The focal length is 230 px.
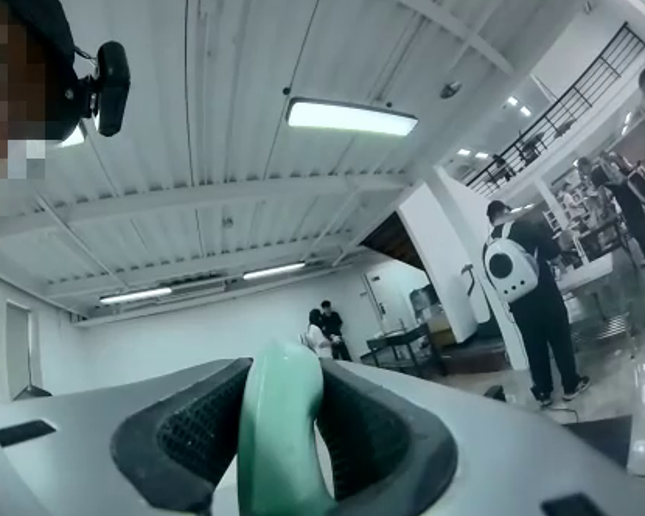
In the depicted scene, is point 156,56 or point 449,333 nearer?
point 156,56

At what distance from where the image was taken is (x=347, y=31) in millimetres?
1178

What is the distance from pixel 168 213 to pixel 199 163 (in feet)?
2.619

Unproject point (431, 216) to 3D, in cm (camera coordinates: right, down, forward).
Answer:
(179.1, -65.4, 373.1)

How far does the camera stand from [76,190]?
1289mm

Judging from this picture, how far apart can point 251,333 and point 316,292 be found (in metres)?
1.753

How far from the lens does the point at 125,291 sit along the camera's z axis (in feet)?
9.668

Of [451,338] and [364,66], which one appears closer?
[364,66]

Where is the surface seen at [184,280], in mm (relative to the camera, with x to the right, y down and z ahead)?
(-2487, 436, 3778)

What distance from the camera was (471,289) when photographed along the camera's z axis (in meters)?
3.208

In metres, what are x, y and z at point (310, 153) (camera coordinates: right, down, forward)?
(-0.103, -1.041, 2.203)

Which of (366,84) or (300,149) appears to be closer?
(366,84)

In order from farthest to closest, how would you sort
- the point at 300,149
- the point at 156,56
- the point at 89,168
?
the point at 300,149, the point at 89,168, the point at 156,56

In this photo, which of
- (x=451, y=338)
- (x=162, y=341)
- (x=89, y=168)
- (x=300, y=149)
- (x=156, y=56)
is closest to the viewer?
(x=156, y=56)

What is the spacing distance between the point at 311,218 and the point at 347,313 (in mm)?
2851

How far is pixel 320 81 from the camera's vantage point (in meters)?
1.489

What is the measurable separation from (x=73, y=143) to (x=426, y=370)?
4845mm

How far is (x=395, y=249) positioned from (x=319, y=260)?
5.425 feet

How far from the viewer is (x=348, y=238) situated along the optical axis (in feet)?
15.089

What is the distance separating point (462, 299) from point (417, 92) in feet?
9.379

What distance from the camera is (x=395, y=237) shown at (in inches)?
186.90

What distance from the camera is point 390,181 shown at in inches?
122.42

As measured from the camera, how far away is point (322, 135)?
2037 mm
